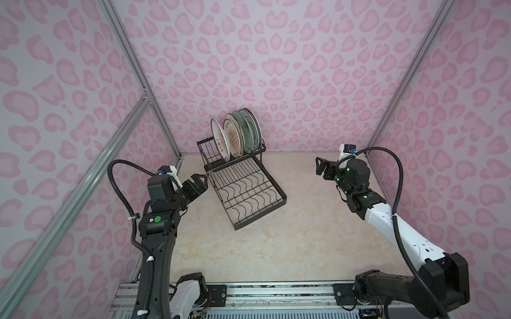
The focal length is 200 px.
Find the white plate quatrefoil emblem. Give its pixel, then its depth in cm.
(256, 145), 88.4 cm
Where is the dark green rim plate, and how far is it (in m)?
(260, 138), 0.856 m
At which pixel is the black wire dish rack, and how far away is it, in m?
(252, 192), 1.035 m
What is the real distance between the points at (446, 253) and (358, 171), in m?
0.26
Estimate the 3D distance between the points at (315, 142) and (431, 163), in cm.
56.6
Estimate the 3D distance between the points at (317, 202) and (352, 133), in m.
0.48
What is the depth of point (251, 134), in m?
0.83
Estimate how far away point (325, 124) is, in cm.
111.5
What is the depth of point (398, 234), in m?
0.47
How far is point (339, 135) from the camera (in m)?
1.17
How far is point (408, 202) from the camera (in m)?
0.94
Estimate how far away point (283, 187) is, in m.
1.07
